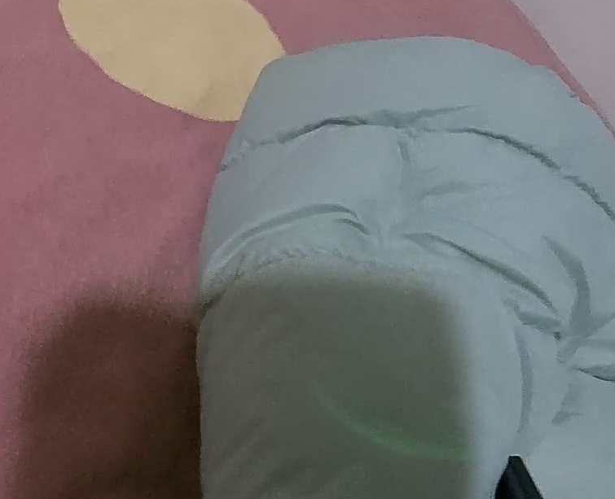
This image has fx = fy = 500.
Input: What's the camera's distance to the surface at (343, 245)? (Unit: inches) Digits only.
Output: 4.4
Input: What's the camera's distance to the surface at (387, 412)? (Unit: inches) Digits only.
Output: 3.5
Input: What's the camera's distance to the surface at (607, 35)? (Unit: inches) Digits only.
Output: 23.0
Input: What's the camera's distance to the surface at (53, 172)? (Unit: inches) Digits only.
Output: 4.8
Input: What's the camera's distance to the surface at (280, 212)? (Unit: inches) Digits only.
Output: 4.8
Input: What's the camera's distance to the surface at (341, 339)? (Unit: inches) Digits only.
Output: 3.9
